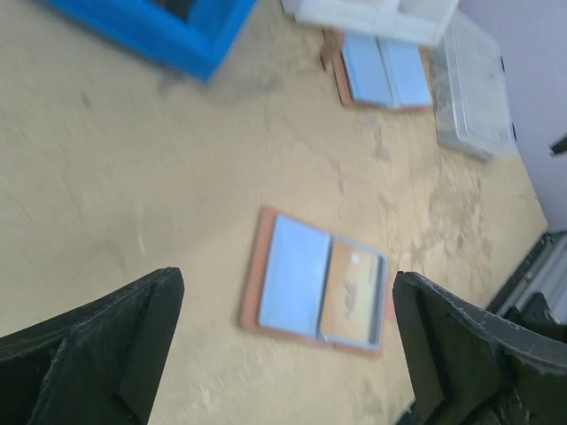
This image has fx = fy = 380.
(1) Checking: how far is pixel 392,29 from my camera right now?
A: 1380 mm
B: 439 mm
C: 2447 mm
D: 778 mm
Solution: B
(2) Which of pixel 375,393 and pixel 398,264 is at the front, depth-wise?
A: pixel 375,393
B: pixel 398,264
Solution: A
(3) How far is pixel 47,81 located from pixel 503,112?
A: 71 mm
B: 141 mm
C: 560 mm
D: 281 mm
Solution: C
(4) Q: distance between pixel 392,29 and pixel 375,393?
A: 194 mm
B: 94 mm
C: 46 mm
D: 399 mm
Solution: D
